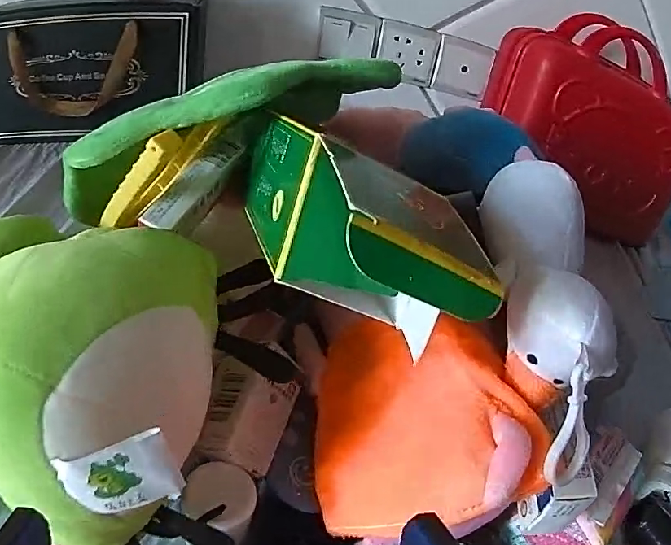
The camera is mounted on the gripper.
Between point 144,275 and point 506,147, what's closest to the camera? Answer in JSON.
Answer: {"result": "point 144,275"}
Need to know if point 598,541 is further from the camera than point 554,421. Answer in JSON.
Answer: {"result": true}
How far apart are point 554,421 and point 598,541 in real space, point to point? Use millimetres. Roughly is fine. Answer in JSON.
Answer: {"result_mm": 101}
